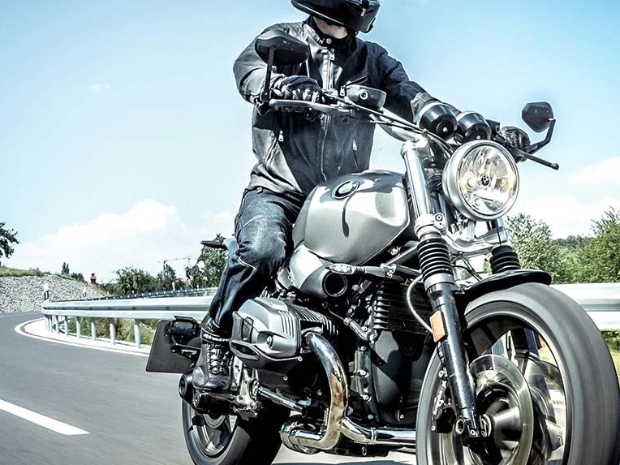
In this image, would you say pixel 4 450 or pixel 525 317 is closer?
pixel 525 317

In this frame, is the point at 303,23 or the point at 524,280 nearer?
the point at 524,280

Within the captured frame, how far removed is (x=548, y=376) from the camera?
8.83 feet

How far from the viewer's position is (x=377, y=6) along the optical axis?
390 centimetres

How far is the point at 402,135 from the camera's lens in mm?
3370

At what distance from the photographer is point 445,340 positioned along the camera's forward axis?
2.85 meters

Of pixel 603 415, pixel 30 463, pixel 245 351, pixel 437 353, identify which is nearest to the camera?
pixel 603 415

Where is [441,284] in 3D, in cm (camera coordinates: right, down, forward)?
(43, 17, 293)

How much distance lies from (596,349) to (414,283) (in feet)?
2.49

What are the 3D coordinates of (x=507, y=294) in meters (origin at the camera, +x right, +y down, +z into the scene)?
(0.62, 0.19, 2.78)

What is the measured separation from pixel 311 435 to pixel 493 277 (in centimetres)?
103

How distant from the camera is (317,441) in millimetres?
3373

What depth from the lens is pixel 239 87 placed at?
12.8 feet

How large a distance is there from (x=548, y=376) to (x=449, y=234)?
0.65 meters

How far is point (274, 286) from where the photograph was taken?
4.04 meters

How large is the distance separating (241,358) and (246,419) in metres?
0.47

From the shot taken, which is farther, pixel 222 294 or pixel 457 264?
pixel 222 294

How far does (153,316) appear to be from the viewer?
15.0 metres

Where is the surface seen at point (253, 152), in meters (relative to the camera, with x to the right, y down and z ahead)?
(-0.26, -0.38, 4.19)

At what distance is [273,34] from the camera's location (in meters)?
3.14

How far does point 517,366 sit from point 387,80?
1.84 meters

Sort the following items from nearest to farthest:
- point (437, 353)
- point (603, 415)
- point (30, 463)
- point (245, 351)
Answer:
point (603, 415) < point (437, 353) < point (245, 351) < point (30, 463)

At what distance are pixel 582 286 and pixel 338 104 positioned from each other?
4853 mm
